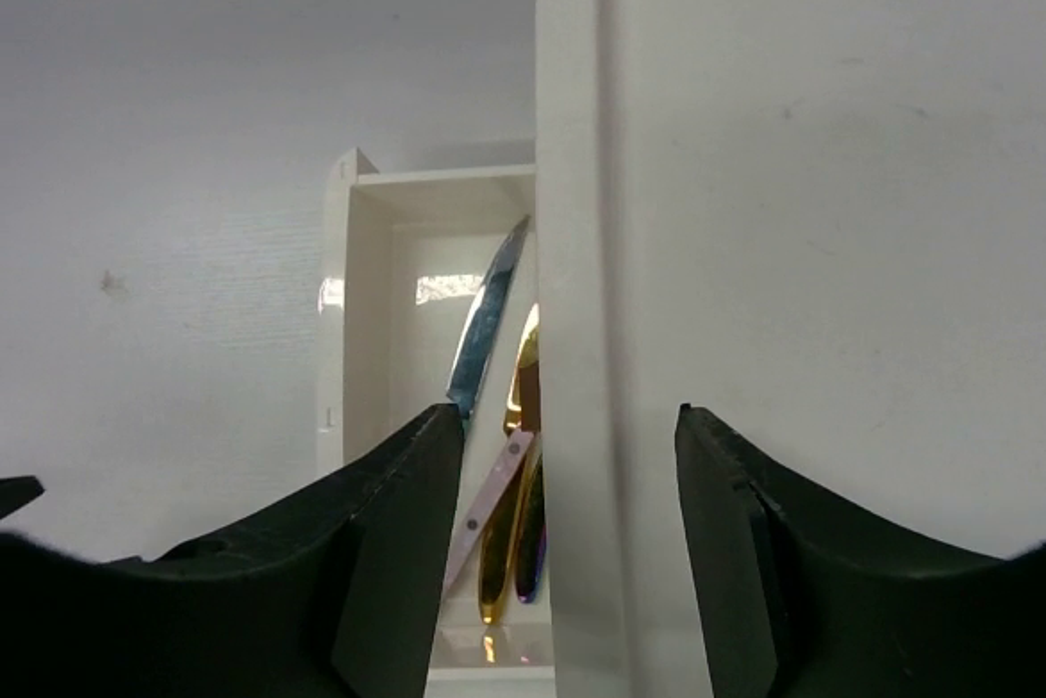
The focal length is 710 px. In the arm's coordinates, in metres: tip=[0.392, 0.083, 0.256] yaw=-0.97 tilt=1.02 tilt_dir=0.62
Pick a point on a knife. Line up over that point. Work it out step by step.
Knife: at (477, 338)
Where the gripper would land: (566, 420)
Gap right in the image ≈ -0.066 m
Gap up in the image ≈ 0.052 m
Image right, in the arm's axes = (cos(yaw), sin(yaw)) = (cos(-0.97), sin(-0.97)) = (0.565, -0.825)
Image up, in the arm's axes = (-sin(yaw), cos(yaw)) = (0.825, 0.565)
Move = gap right · image right + gap up · image up = -0.066 · (0.565, -0.825) + 0.052 · (0.825, 0.565) = (0.006, 0.084) m
New position = tip + move = (0.392, 0.083) + (0.006, 0.084) = (0.398, 0.167) m
Distance to move = √(0.006² + 0.084²) = 0.084 m
Already lined up (within 0.02 m)? 0.084 ≥ 0.02, so no
